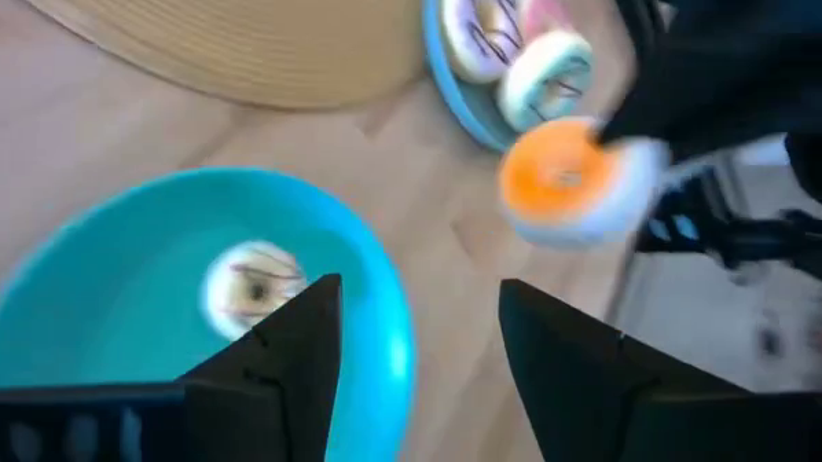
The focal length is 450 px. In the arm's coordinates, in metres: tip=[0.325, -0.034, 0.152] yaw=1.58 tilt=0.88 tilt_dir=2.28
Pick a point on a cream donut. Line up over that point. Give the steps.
Cream donut: pixel (253, 286)
Spot straight below the gripper: (225, 295)
Error right in the image ~ 0.013 m
Error up in the image ~ 0.004 m
Image right, in the arm's axes = (cos(yaw), sin(yaw)) = (cos(1.58), sin(1.58)) = (-0.009, 1.000)
Image up, in the arm's axes = (-sin(yaw), cos(yaw)) = (-1.000, -0.009)
Move = error right * image right + error up * image up = 0.013 * (-0.009, 1.000) + 0.004 * (-1.000, -0.009) = (-0.004, 0.013) m
Goal = tip + move = (0.325, -0.034) + (-0.004, 0.013) = (0.321, -0.021) m
Length of the move = sqrt((-0.004)**2 + 0.013**2) = 0.014 m
Lined up to begin with (within 0.02 m)? 0.014 < 0.02, so yes
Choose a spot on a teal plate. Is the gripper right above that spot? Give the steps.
Teal plate: pixel (107, 264)
Spot straight below the gripper: (225, 295)
Error right in the image ~ -0.045 m
Error up in the image ~ 0.012 m
Image right, in the arm's axes = (cos(yaw), sin(yaw)) = (cos(1.58), sin(1.58)) = (-0.009, 1.000)
Image up, in the arm's axes = (-sin(yaw), cos(yaw)) = (-1.000, -0.009)
Move = error right * image right + error up * image up = -0.045 * (-0.009, 1.000) + 0.012 * (-1.000, -0.009) = (-0.012, -0.045) m
Goal = tip + move = (0.325, -0.034) + (-0.012, -0.045) = (0.313, -0.079) m
Length of the move = sqrt((-0.012)**2 + (-0.045)**2) = 0.047 m
Lined up (within 0.02 m)? 0.047 >= 0.02, so no
